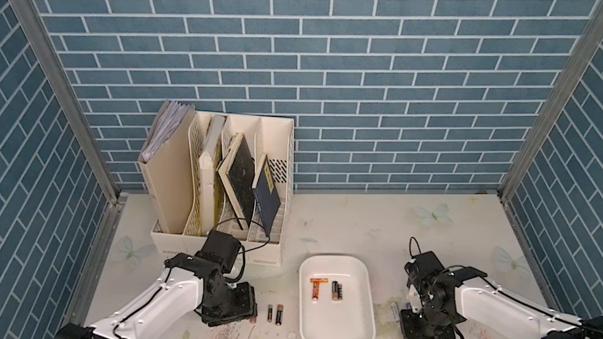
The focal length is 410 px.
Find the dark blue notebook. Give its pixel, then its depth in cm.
(264, 197), 103.5 cm
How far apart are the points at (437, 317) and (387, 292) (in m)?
0.272
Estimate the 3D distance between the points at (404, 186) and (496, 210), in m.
0.272
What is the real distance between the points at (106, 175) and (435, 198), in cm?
96.2
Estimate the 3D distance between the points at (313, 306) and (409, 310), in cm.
24.9
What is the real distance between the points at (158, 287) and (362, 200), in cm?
78.4
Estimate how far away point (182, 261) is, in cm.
65.4
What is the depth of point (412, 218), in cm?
118.7
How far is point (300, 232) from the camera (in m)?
1.139
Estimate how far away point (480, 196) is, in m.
1.258
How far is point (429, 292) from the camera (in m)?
0.703
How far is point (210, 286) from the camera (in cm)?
65.2
